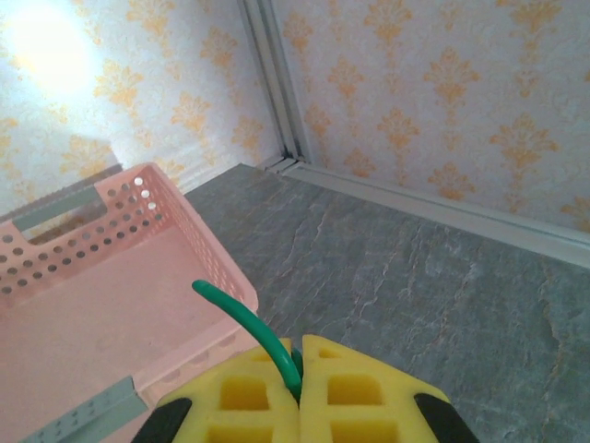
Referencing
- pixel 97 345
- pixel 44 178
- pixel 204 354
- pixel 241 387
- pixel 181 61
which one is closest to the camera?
pixel 241 387

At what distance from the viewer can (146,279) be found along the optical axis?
351 millimetres

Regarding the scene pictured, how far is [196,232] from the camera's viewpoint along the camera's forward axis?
0.268 meters

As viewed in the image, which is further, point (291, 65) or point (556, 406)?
point (291, 65)

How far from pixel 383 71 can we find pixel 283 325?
306 millimetres

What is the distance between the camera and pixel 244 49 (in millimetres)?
513

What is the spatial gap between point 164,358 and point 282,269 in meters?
0.170

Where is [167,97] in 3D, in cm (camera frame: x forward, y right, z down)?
(46.3, -16.9, -15.6)

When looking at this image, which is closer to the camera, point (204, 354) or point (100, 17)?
point (204, 354)

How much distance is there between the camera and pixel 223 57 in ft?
1.626

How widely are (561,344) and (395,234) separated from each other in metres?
0.147

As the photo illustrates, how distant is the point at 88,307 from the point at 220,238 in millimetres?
139

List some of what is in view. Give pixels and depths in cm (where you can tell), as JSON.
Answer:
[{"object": "pink basket", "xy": [93, 305], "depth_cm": 33.5}, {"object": "green cable", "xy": [250, 318]}]

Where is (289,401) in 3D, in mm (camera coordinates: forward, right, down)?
(62, -2, 32)

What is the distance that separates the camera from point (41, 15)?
361mm

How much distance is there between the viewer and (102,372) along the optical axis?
0.867ft

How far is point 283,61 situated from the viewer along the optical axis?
515 millimetres

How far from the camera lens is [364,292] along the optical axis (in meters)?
0.275
